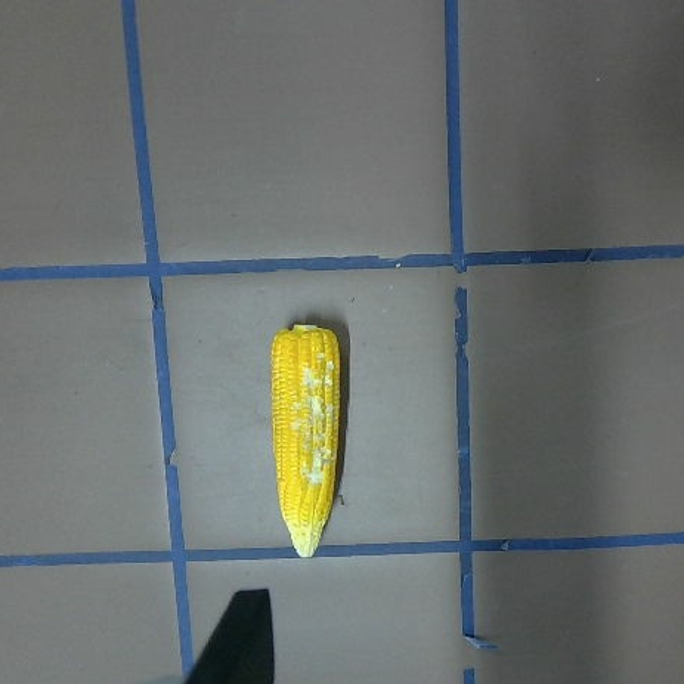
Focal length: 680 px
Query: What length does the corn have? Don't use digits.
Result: eighteen centimetres
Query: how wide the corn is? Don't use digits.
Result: five centimetres
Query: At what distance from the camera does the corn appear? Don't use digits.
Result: fifty centimetres
